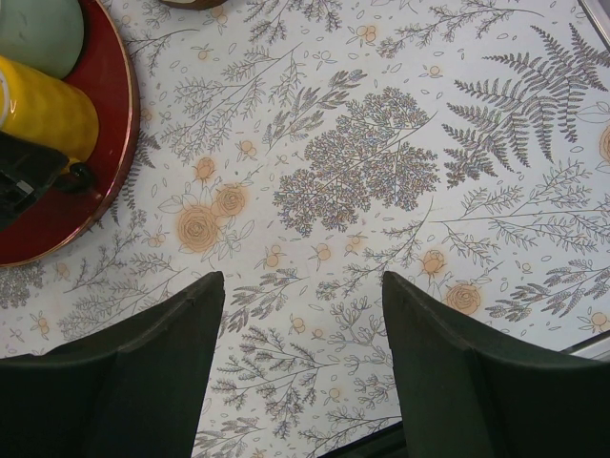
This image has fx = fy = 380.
The approach depth from the fingertips to the mug @ [41, 31] is about two hundred sixty-four millimetres.
Taken left-right from the claw, the yellow cup is located two hundred nine millimetres to the left.
